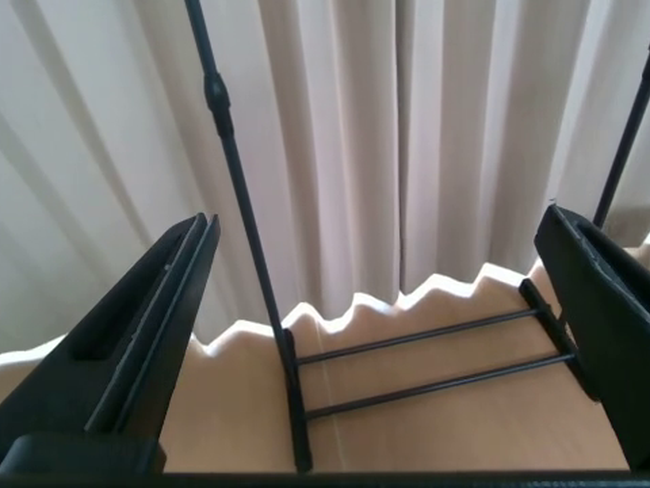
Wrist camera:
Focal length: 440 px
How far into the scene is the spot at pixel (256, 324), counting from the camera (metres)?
About 1.373 metres from the camera.
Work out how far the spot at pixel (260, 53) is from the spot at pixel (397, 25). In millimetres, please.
It comes to 273 millimetres.
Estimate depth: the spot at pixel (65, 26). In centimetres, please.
Approximately 78.4 centimetres.
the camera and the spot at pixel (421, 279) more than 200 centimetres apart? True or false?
false
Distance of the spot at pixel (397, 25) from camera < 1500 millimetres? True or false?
true
